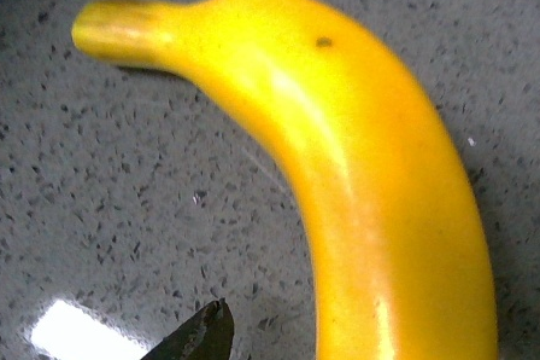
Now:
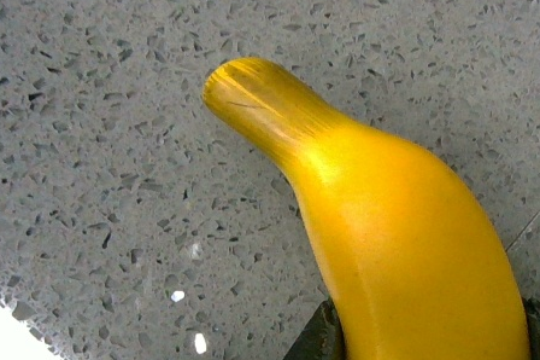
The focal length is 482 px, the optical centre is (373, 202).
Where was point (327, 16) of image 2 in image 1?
out of view
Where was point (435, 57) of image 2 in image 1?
out of view
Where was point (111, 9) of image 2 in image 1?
out of view
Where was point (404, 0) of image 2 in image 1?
out of view
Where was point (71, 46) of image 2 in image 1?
out of view
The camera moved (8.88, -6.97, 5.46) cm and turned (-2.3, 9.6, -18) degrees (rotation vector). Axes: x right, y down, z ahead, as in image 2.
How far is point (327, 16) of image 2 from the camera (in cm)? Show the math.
Same point in image 1: out of view, so can't triangulate
Estimated depth ≈ 12.7 cm
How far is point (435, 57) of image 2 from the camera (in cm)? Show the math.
Same point in image 1: out of view, so can't triangulate
Estimated depth ≈ 13.4 cm
